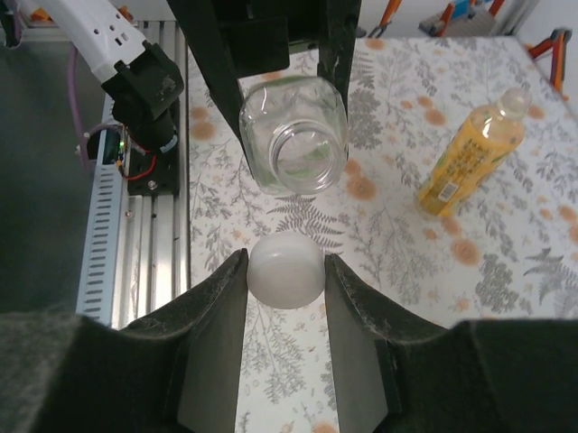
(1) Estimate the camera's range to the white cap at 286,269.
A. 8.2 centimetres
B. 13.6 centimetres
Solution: B. 13.6 centimetres
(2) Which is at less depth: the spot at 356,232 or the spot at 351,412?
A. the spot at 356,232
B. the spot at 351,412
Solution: B. the spot at 351,412
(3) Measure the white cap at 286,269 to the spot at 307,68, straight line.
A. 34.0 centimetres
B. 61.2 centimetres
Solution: B. 61.2 centimetres
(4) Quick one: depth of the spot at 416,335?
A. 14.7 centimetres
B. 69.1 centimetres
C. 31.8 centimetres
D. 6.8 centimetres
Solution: D. 6.8 centimetres
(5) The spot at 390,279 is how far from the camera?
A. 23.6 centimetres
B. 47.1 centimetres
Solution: B. 47.1 centimetres
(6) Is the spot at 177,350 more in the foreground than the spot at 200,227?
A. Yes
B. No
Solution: A. Yes
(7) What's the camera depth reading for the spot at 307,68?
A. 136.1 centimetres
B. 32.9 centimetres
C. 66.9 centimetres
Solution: C. 66.9 centimetres
